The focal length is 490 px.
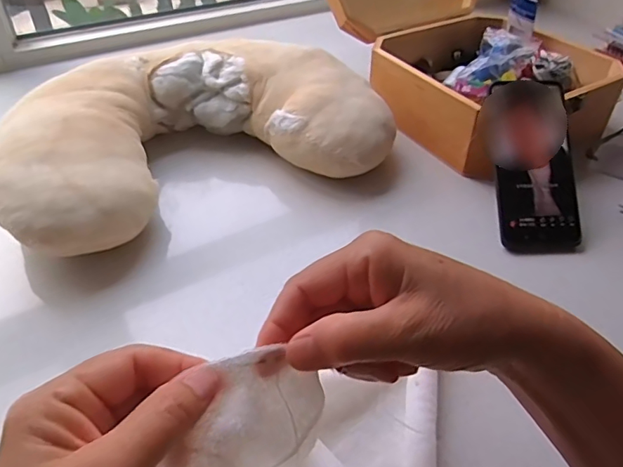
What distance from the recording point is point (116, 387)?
0.691 ft

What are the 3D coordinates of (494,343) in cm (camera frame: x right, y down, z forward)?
(8.3, 4.9, 22.6)

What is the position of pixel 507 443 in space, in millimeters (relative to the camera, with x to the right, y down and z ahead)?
(128, 136, 329)

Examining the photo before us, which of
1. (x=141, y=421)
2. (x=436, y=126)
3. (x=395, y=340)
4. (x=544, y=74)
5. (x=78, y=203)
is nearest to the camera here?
(x=141, y=421)

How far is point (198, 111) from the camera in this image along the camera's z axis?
55.8 centimetres

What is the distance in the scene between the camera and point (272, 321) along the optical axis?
233mm

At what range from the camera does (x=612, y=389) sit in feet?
0.767

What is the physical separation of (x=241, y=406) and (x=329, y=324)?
0.173ft

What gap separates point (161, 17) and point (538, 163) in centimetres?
67.1

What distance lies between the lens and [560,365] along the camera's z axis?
23.4 cm

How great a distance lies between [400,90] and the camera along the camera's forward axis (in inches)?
23.00

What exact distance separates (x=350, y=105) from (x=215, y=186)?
17.2 cm

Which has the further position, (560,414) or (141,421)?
(560,414)

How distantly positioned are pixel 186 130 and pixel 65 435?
0.458 m

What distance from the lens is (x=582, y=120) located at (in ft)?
1.821

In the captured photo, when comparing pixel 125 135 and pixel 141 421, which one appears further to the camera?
pixel 125 135

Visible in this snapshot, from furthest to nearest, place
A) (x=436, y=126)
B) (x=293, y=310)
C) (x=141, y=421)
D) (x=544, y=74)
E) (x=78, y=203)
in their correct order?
(x=544, y=74) → (x=436, y=126) → (x=78, y=203) → (x=293, y=310) → (x=141, y=421)

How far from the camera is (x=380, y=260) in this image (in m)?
0.229

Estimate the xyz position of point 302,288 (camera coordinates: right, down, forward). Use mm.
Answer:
(-4, 25, 235)

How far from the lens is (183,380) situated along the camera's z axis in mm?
213

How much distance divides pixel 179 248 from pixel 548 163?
36.4 centimetres

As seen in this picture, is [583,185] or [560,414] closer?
[560,414]

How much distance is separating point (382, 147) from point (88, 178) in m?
0.286
